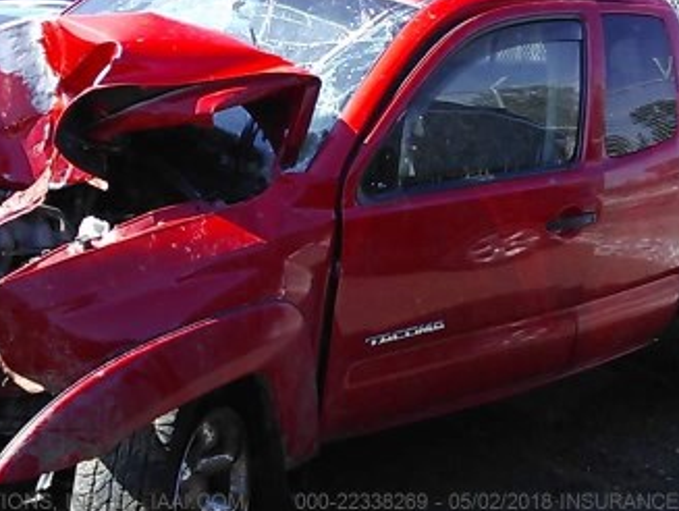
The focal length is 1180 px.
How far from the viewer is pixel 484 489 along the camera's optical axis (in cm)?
450

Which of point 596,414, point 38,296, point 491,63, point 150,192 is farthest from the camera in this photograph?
point 596,414

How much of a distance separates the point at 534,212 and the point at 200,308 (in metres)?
1.43

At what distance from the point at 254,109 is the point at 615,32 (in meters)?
1.79

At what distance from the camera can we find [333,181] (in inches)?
136

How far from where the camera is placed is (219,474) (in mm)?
3424

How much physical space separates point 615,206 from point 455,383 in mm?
949

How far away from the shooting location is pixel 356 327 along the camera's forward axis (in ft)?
11.8

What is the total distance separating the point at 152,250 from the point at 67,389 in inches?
16.7

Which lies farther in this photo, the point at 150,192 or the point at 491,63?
the point at 491,63

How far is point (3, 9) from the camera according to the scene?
12.1 metres

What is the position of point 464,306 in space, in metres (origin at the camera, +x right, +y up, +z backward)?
(0.41, -0.17, -3.91)

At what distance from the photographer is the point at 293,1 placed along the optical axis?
4079 millimetres

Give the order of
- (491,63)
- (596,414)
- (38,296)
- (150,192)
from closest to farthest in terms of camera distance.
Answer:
1. (38,296)
2. (150,192)
3. (491,63)
4. (596,414)

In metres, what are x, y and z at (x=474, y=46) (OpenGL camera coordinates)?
(0.44, 0.69, -3.92)

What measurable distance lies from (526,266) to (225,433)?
128cm

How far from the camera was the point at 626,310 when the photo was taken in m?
4.66

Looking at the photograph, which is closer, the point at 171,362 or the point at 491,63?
the point at 171,362

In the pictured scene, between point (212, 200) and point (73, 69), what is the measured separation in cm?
52

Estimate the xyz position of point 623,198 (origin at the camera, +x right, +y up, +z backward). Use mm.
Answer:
(1054, 212, -4445)

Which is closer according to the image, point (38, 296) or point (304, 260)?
point (38, 296)

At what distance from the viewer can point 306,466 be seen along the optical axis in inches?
174

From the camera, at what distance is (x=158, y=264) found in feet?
9.98
